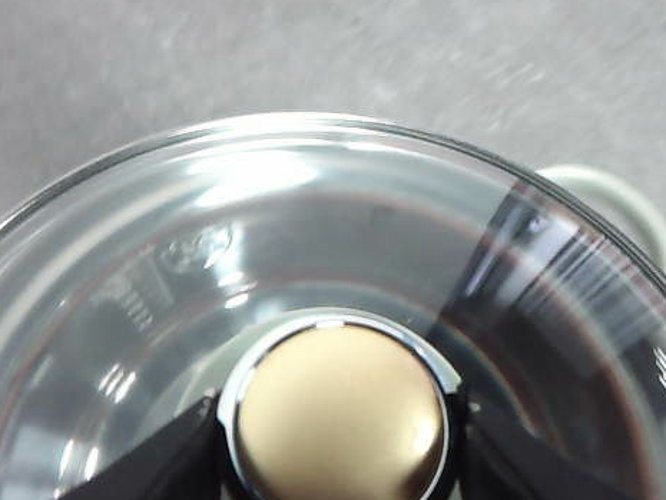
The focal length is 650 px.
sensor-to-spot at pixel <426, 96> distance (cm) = 41.6
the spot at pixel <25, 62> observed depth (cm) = 41.2
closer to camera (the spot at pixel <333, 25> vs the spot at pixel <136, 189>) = spot at pixel <136, 189>
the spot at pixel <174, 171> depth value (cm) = 19.0
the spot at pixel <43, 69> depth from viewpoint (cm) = 41.0
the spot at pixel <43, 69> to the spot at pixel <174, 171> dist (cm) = 27.1
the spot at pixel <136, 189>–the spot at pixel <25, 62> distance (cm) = 28.0
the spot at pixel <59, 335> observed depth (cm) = 18.9
